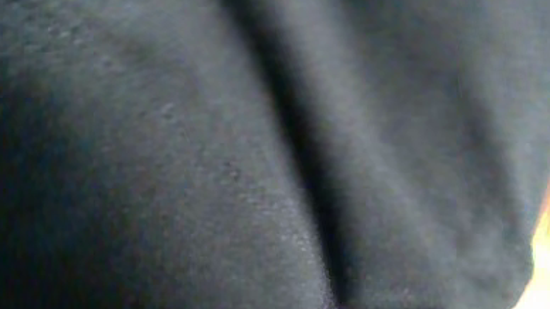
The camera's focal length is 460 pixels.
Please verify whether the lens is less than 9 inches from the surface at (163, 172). yes
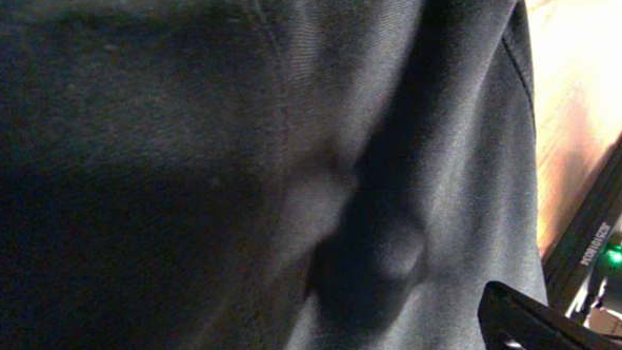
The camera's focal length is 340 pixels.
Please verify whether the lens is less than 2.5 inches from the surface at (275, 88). no
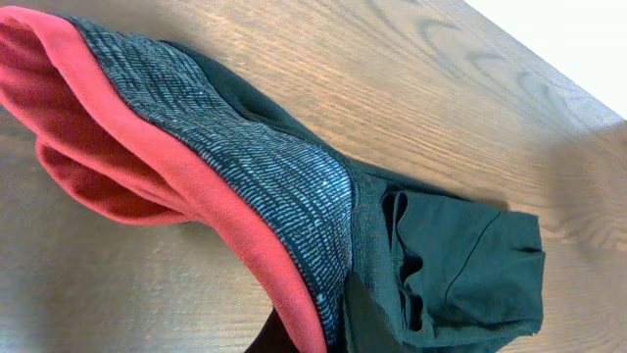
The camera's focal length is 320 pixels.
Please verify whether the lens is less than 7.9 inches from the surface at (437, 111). no
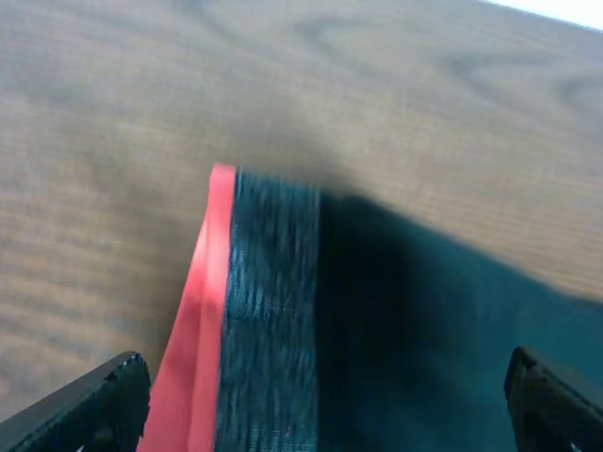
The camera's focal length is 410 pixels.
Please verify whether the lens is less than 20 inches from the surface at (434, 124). yes
